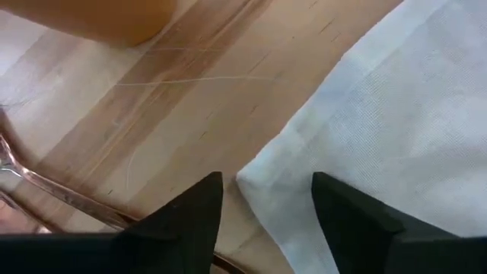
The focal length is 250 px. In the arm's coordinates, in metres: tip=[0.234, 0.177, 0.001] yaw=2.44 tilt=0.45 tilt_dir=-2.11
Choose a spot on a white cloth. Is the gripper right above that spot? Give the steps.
White cloth: at (386, 130)
Going straight down, the gripper lands at: (268, 181)
Error right in the picture ≈ 0.053 m
Error up in the picture ≈ 0.023 m
Picture right, in the arm's axes = (cos(yaw), sin(yaw)) = (cos(2.44), sin(2.44)) = (-0.764, 0.645)
Picture up, in the arm's axes = (-sin(yaw), cos(yaw)) = (-0.645, -0.764)
Move = error right · picture right + error up · picture up = 0.053 · (-0.764, 0.645) + 0.023 · (-0.645, -0.764) = (-0.055, 0.017) m
New position = tip + move = (0.234, 0.177) + (-0.055, 0.017) = (0.179, 0.194) m
Length of the move = √((-0.055)² + 0.017²) = 0.058 m
Lined up (within 0.02 m)? 0.058 ≥ 0.02, so no
